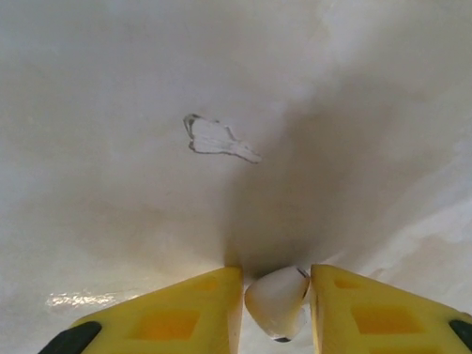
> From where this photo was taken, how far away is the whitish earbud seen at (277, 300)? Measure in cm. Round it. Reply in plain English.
Along the camera's viewing axis, the whitish earbud seen at (277, 300) is 9 centimetres out.
